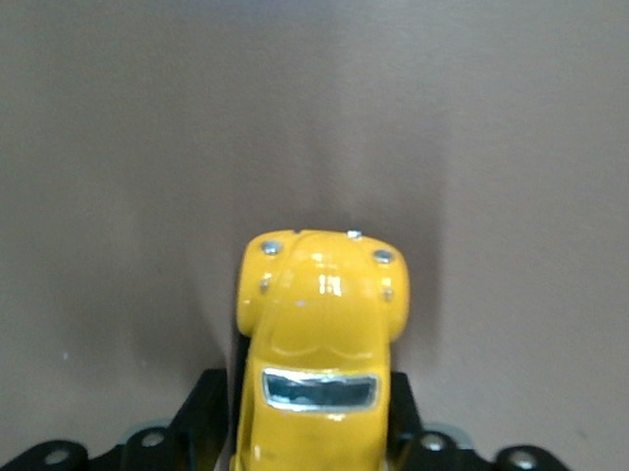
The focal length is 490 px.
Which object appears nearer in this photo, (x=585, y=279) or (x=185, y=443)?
(x=185, y=443)

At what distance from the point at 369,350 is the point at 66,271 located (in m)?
0.09

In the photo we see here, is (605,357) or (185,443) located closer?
(185,443)

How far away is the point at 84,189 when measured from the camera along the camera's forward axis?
0.473ft

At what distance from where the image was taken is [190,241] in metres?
0.15

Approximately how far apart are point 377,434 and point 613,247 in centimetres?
9.3

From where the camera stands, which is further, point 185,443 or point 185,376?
point 185,376

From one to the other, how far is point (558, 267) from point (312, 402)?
86mm

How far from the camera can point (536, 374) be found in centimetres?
15.3

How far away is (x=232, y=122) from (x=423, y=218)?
0.06 metres

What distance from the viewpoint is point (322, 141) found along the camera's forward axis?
143mm

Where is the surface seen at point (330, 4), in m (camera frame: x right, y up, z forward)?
(0.005, 0.066, 0.138)

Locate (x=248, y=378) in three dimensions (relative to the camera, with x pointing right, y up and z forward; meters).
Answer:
(-0.016, -0.036, 0.126)

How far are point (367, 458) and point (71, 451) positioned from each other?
0.07 metres

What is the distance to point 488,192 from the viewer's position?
146 mm

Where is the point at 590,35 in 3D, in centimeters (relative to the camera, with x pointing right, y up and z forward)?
(8.2, 6.0, 14.0)

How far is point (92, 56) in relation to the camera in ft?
0.46

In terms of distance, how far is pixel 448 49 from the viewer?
0.460 ft

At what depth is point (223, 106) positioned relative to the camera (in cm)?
14.2

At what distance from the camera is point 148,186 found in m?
0.14

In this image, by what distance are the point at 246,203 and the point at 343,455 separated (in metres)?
0.07
